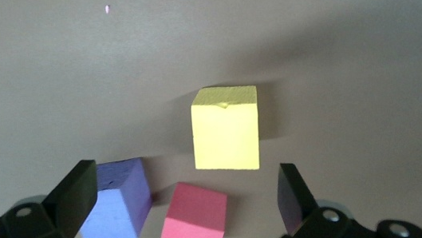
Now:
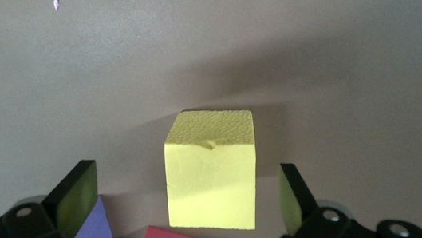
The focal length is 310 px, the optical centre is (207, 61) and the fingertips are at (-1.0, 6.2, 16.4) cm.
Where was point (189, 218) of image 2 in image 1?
[210, 162]
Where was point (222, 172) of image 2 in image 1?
[233, 125]
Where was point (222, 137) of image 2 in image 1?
[233, 100]
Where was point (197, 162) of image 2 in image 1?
[215, 118]
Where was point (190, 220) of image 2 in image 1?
[211, 164]
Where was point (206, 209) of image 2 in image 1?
[222, 154]
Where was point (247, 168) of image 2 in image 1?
[252, 122]
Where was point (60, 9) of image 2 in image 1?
[110, 13]
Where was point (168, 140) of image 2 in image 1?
[194, 103]
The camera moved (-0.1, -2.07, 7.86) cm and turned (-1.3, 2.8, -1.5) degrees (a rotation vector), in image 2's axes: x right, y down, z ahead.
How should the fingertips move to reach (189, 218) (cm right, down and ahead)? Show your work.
In image 1: (210, 162)
Lens distortion: small
With the camera's turn undone = (210, 162) rotated by (1.3, -2.8, 1.5) degrees = (192, 154)
Parallax in y = 154 - 218 = -64 px
Pixels from centre = 154 - 61 = 93 px
Depth = (focal length * move down - pixels from centre * move ahead) / parallax = (310 * (-2.07) - 93 * 7.86) / (-64) = (-641.7 - 730.98) / (-64) = -1372.68 / (-64) = 21.4 cm
Right of the camera = (x - centre x) * depth / focal length = (189 - 207) * 21.4 / 310 = -1.2 cm
Down from the camera = (y - centre y) * depth / focal length = (218 - 61) * 21.4 / 310 = 10.8 cm
From the fingertips = (right, down, depth) - fingertips = (-1.2, 10.8, 21.4) - (-1.0, 6.2, 16.4) = (-0.2, 4.6, 5.0) cm
Between the fingers? no
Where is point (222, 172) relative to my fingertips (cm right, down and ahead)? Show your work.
In image 1: (233, 125)
Lens distortion: small
With the camera's turn undone = (233, 125) rotated by (1.3, -2.8, 1.5) degrees = (216, 118)
Parallax in y = 118 - 172 = -54 px
Pixels from centre = 118 - 61 = 57 px
Depth = (focal length * move down - pixels from centre * move ahead) / parallax = (310 * (-2.07) - 57 * 7.86) / (-54) = (-641.7 - 448.02) / (-54) = -1089.72 / (-54) = 20.2 cm
Right of the camera = (x - centre x) * depth / focal length = (222 - 207) * 20.2 / 310 = 1.0 cm
Down from the camera = (y - centre y) * depth / focal length = (172 - 61) * 20.2 / 310 = 7.2 cm
From the fingertips = (right, down, depth) - fingertips = (1.0, 7.2, 20.2) - (-1.0, 6.2, 16.4) = (2.0, 1.0, 3.8) cm
Between the fingers? no
